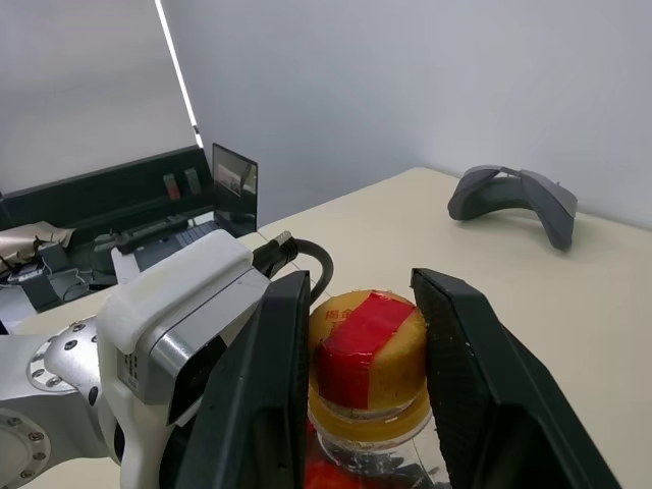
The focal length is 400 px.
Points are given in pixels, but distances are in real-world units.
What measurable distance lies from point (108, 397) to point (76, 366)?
0.225 ft

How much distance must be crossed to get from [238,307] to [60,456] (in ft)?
0.46

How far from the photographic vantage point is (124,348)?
0.311 ft

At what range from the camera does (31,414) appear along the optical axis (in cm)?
16.1

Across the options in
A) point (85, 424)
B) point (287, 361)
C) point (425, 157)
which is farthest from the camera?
point (425, 157)

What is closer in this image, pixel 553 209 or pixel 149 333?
pixel 149 333

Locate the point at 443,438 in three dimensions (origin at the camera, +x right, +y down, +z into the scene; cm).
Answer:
(2.3, 3.7, 7.6)

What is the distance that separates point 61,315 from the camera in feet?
1.84

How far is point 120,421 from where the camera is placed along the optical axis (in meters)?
0.12

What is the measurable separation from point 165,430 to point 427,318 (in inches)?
3.38

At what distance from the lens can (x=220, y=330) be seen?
0.329 ft

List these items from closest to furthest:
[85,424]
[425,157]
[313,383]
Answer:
[313,383]
[85,424]
[425,157]

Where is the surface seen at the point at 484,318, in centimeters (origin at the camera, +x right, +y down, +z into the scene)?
(2.8, 1.3, 7.1)

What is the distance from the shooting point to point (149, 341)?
0.10 metres

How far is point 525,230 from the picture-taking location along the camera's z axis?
542mm

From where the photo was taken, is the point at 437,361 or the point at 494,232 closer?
the point at 437,361

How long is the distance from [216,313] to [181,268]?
16 millimetres

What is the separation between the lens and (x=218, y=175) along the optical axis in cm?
93.7

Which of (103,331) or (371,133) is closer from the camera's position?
(103,331)

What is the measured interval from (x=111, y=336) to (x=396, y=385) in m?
0.07

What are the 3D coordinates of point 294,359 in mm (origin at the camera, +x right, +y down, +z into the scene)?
(-5, 18, 63)

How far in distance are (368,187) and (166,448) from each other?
666 mm

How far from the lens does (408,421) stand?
0.09m
